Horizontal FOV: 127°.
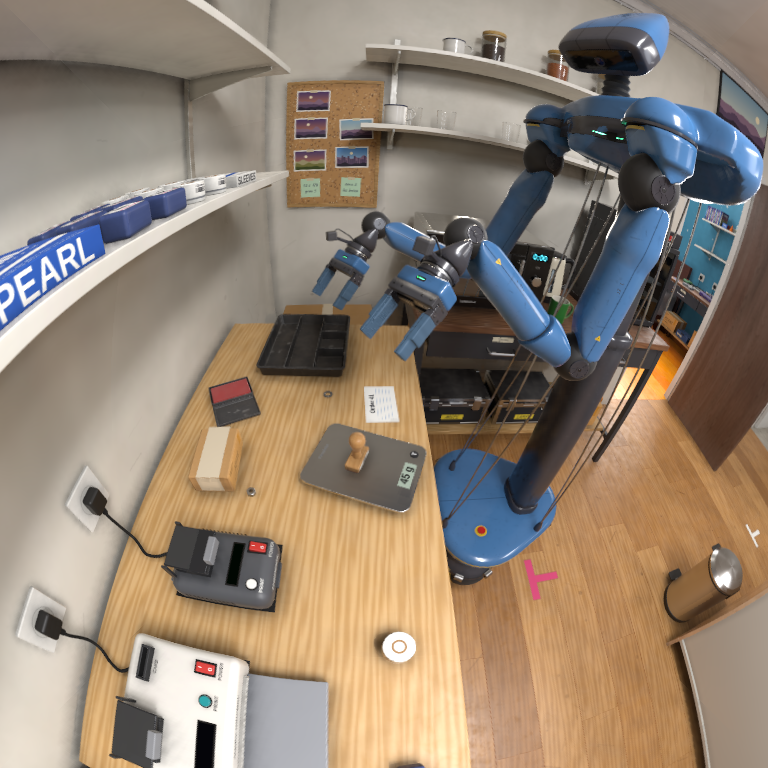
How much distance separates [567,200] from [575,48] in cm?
110.8

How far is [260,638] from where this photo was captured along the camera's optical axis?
0.404 meters

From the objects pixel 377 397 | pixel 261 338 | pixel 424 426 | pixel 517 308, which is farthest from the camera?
pixel 261 338

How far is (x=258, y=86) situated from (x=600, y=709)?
2.826 m

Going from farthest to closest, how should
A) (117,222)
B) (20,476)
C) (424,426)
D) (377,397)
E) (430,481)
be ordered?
(377,397) > (424,426) > (430,481) > (20,476) > (117,222)

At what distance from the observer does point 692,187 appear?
41.6 cm

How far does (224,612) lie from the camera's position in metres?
0.427

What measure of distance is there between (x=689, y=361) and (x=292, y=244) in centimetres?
302.9

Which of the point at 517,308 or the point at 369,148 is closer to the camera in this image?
the point at 517,308

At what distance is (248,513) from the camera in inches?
22.80

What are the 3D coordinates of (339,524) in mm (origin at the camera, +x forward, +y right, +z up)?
(582, -79, -250)

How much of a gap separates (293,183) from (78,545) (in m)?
1.480

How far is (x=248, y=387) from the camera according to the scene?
834 mm

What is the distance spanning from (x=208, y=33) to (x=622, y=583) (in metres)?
2.238

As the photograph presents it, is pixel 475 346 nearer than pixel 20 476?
No

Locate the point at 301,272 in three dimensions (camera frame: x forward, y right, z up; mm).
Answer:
(1594, -400, 540)

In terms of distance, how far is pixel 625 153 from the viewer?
47.9 centimetres

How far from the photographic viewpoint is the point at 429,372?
1.750 m

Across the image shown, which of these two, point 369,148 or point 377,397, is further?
point 369,148

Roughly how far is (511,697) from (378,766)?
1.015m

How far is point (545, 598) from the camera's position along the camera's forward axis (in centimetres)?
118.9

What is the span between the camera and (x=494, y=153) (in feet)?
4.090

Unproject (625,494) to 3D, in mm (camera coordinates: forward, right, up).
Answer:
(1610, 1403, -642)
